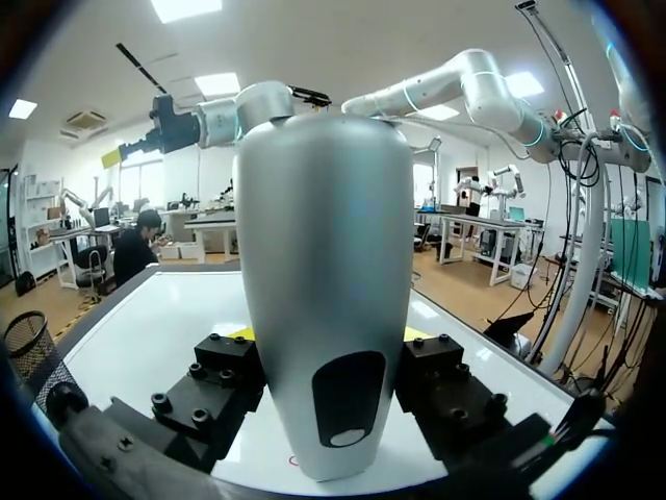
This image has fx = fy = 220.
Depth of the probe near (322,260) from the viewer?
2 inches or so.
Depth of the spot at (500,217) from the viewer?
111 inches or so.
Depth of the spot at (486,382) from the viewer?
6 inches or so.
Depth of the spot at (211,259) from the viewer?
120 inches or so.
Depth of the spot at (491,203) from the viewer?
182 inches or so.
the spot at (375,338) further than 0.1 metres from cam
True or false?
False
